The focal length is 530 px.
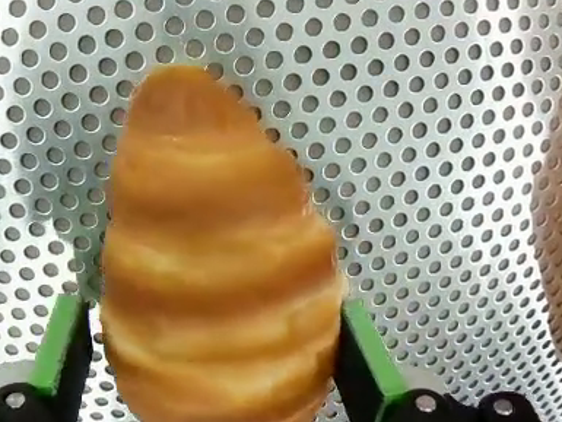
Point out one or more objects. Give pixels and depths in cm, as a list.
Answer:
- bread (219, 257): 11.1 cm

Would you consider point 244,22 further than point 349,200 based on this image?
No

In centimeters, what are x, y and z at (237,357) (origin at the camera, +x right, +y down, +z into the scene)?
(-0.9, 3.3, 11.5)

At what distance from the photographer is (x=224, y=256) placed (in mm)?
111

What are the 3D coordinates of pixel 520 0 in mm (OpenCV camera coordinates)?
(76, -63, 144)

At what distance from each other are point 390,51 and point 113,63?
77 millimetres

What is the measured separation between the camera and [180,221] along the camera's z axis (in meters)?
0.110

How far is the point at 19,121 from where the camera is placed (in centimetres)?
13.0

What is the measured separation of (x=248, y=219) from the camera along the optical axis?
4.40 inches

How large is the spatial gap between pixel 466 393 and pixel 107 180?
6.56 inches

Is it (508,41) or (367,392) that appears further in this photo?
(508,41)

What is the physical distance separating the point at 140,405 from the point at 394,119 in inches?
4.12

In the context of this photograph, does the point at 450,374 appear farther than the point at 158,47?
Yes

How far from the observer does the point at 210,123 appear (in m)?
0.111

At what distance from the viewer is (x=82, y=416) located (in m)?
0.175

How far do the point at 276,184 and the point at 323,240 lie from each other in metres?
0.018

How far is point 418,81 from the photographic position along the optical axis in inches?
5.87

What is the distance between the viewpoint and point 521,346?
0.202 metres
